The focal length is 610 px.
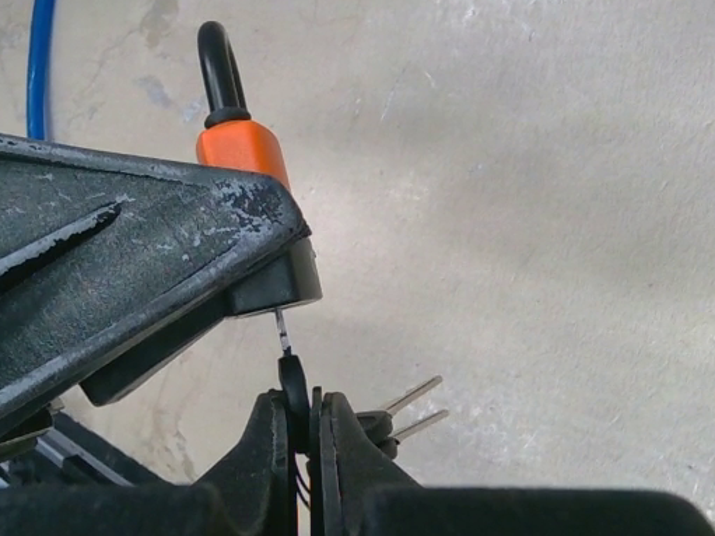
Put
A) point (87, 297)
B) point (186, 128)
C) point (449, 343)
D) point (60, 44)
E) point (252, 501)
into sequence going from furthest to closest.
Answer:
point (60, 44) → point (186, 128) → point (449, 343) → point (87, 297) → point (252, 501)

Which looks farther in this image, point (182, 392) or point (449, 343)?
point (182, 392)

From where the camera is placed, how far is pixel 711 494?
232 millimetres

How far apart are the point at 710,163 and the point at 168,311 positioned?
0.205 metres

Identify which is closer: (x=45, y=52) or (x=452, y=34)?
(x=452, y=34)

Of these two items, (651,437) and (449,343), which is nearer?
(651,437)

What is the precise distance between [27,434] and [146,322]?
5.3 cm

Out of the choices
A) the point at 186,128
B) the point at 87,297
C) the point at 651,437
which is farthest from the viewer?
the point at 186,128

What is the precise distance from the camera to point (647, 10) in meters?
0.238

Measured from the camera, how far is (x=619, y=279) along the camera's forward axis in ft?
0.809

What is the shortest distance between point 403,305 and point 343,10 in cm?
15.2

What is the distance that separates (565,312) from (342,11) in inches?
7.25

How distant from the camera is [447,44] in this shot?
0.282 metres

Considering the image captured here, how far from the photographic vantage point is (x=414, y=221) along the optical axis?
0.294 m

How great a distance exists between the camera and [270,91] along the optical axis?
1.113 feet

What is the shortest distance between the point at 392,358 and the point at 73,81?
32.5 cm

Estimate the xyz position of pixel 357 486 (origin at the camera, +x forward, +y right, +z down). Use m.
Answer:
(0.085, 0.000, 0.031)

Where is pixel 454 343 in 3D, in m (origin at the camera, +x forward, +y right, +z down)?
(0.286, 0.044, 0.035)

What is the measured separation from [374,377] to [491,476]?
0.073m

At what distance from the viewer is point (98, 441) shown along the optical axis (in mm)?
449

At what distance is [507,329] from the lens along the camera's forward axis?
0.272 metres

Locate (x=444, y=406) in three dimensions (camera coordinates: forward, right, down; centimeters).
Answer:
(29.0, 4.1, 6.6)

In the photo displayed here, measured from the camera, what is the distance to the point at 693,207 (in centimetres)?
23.2
